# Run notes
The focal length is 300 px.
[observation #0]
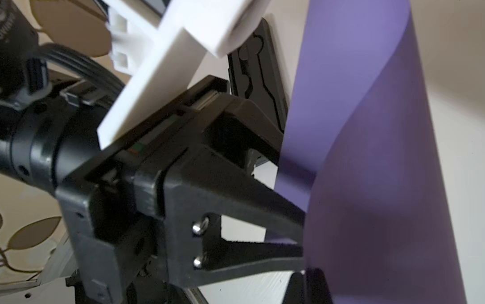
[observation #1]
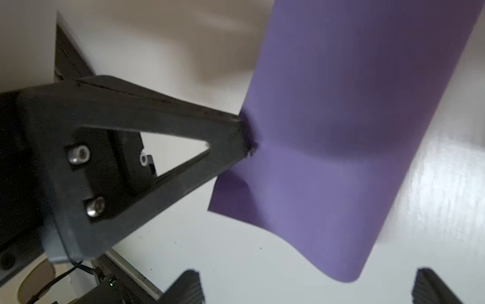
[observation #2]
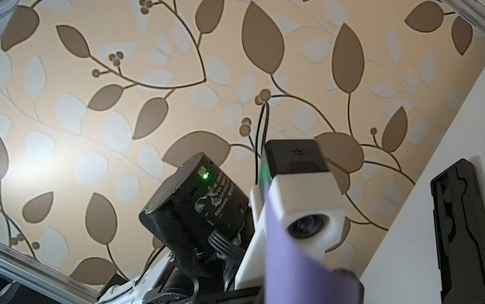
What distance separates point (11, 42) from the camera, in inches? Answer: 29.9in.
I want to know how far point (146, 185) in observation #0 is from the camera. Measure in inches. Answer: It's roughly 5.5in from the lens.
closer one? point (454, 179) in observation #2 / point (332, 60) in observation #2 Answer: Point (454, 179) in observation #2 is nearer.
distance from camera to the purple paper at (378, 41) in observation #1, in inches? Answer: Its depth is about 4.0in.
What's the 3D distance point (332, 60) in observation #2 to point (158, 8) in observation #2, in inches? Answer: The distance is about 16.4in.
